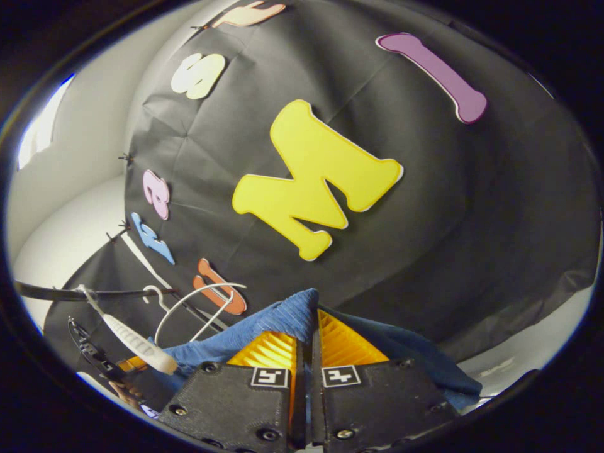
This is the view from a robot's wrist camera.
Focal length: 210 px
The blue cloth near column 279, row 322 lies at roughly 0.116 meters from the camera.
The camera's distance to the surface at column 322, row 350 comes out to 0.088 meters.
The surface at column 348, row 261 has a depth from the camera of 0.462 meters.
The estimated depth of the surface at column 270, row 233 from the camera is 0.506 meters.
